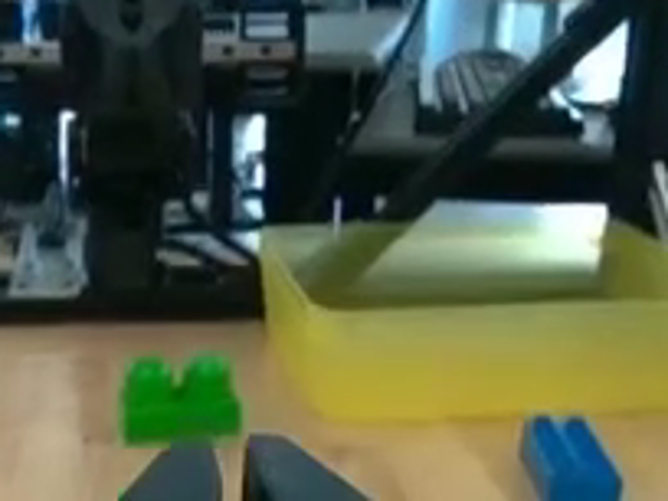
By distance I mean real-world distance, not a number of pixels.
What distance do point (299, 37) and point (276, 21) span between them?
0.01 metres

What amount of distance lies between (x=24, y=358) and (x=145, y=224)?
136 millimetres

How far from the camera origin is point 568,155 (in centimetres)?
102.1

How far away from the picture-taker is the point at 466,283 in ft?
2.50

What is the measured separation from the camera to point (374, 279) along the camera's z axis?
747mm

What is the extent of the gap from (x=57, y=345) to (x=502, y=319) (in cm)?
28.2

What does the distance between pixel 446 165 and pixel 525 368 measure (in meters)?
0.20

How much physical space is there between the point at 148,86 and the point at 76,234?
0.32 m

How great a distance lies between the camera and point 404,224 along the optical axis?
75.1 cm

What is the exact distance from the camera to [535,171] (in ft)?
3.38

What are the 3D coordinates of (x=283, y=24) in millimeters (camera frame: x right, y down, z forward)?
(-30, -121, 584)

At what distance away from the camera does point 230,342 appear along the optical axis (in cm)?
69.8

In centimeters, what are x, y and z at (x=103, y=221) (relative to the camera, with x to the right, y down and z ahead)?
(-16.2, -2.1, 72.7)

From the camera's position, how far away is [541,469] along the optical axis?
0.52 m

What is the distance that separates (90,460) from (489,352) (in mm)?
219

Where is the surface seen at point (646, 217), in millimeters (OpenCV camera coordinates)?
(209, -21, 789)

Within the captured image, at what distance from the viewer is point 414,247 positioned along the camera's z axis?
2.475 ft

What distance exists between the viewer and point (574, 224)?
0.79m
